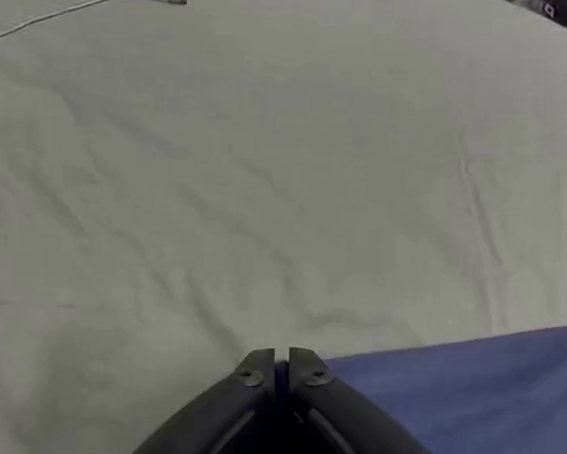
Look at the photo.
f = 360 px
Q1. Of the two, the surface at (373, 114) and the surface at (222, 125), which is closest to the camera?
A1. the surface at (222, 125)

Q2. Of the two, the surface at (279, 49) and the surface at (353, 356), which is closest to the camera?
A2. the surface at (353, 356)

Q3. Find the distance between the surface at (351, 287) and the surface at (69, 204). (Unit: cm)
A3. 17.8 cm

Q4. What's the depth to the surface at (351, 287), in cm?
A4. 20.4 cm

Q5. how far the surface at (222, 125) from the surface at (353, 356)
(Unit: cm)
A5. 17.9 cm

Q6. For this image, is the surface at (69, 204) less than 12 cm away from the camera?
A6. no

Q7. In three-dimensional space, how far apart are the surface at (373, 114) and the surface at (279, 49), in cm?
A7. 11.7 cm

